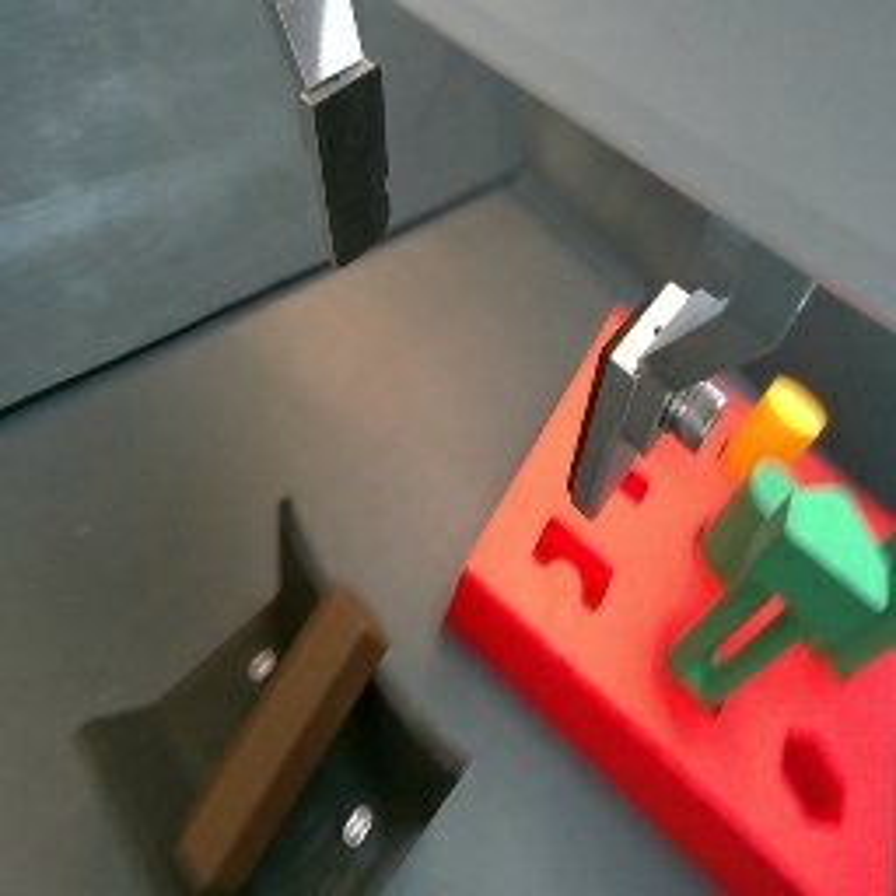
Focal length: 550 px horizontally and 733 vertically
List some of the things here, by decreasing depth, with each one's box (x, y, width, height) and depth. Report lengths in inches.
yellow cylinder: [721, 374, 105, 109], 13.1 in
red shape sorting board: [448, 312, 448, 584], 12.0 in
black metal bracket: [80, 500, 386, 396], 9.4 in

